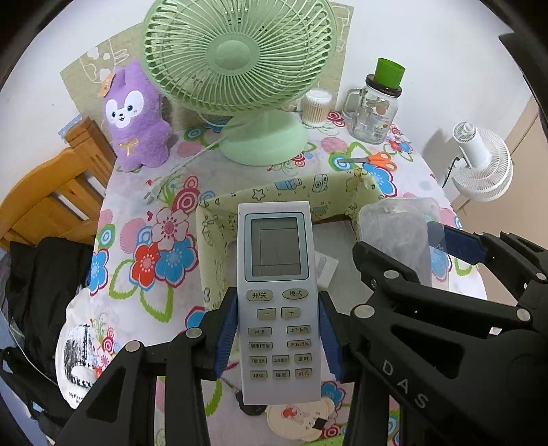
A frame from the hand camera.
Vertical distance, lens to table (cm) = 27
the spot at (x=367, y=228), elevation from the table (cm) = 15
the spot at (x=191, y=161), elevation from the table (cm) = 0
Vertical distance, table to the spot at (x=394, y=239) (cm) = 15
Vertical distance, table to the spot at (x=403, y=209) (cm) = 16
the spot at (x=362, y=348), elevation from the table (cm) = 20
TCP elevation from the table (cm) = 13
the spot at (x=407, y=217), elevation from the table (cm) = 16
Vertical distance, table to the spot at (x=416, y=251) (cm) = 16
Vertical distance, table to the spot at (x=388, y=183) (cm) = 0
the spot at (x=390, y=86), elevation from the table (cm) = 14
